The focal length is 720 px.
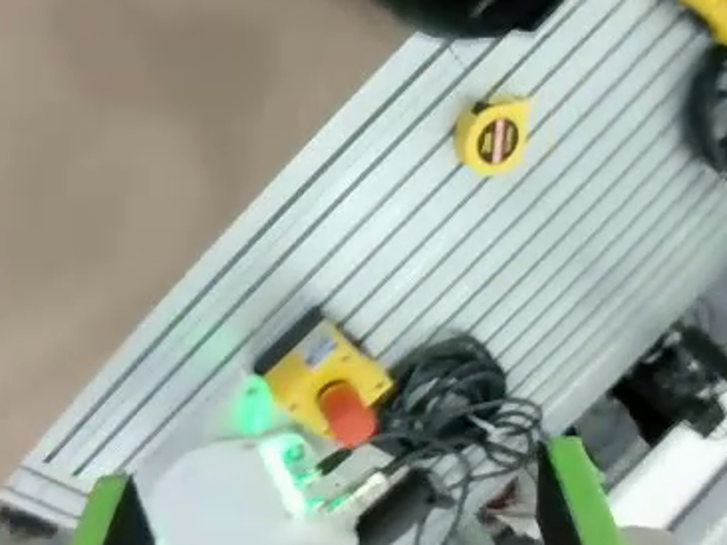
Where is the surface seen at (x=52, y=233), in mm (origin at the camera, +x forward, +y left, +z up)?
(321, 148, 19)

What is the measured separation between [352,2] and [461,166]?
0.273 m

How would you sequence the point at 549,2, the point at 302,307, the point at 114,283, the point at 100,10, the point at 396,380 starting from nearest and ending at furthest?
the point at 549,2 → the point at 100,10 → the point at 114,283 → the point at 302,307 → the point at 396,380

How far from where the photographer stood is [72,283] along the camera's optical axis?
1.111 ft

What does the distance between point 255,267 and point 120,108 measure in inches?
10.14

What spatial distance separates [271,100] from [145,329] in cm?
26.8

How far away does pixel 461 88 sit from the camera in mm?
546

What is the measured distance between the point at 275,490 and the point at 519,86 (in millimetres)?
388

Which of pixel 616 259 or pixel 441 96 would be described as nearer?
pixel 441 96

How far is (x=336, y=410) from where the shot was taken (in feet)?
1.784

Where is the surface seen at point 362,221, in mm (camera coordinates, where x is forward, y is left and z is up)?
(572, 1, 40)

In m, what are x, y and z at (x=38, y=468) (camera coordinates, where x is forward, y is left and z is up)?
(0.561, 0.278, -0.169)

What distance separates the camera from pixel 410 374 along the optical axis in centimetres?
66.6

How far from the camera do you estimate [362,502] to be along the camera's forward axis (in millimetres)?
696

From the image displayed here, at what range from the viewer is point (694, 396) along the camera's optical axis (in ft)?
2.566

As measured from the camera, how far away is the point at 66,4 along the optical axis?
273mm

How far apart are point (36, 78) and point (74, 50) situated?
0.068 feet

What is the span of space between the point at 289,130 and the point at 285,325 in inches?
10.61

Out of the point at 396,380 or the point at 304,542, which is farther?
the point at 396,380

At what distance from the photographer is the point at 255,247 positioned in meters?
0.543

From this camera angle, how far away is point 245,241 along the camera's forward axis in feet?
1.757

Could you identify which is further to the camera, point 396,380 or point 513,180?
point 396,380

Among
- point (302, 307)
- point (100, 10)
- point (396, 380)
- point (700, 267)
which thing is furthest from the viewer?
point (700, 267)
